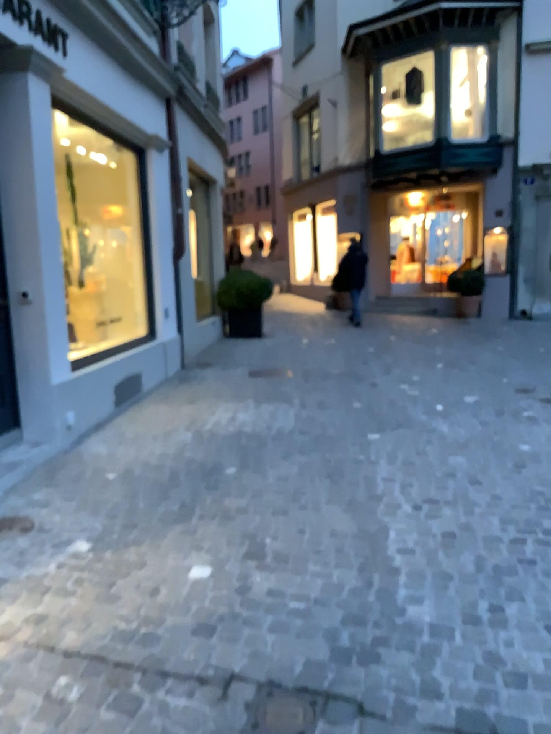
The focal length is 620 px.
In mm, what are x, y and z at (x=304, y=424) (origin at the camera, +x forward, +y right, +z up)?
(4848, 234, -512)

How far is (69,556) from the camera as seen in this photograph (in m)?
2.75

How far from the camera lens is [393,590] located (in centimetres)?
245

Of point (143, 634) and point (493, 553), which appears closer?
point (143, 634)

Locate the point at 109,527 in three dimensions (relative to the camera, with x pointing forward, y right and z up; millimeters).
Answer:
(3029, -807, -825)

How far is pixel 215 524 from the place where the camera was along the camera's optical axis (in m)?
3.05

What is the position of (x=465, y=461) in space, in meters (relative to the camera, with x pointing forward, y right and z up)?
(3.94, 1.21, -0.65)

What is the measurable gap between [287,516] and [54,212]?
268 cm

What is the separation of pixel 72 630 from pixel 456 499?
2064 millimetres

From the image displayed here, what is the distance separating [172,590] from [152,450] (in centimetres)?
184

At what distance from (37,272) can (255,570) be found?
267 cm

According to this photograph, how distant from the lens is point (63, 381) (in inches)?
173

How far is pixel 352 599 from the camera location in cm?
239

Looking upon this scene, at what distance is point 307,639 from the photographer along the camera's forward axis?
2145 millimetres

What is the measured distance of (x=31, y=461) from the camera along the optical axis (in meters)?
3.97

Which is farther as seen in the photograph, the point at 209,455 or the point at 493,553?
the point at 209,455

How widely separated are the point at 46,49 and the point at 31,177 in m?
0.84

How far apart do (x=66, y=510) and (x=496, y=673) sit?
221 cm

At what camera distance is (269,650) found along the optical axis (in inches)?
82.1

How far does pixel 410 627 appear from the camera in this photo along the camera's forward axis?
221cm

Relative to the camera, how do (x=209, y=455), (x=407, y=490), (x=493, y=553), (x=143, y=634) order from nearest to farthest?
1. (x=143, y=634)
2. (x=493, y=553)
3. (x=407, y=490)
4. (x=209, y=455)

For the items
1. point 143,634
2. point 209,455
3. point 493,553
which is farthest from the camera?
point 209,455
